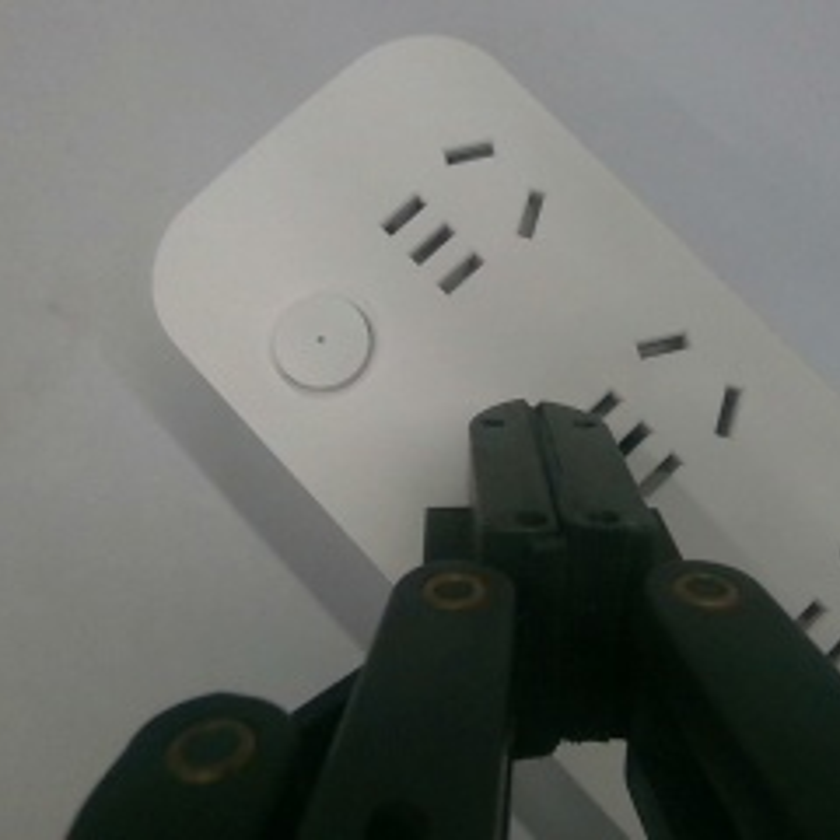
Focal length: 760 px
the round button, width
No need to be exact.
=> ~14 mm.
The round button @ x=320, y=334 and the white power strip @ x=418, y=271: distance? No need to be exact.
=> ~17 mm.
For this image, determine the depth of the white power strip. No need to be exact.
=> ~114 mm.
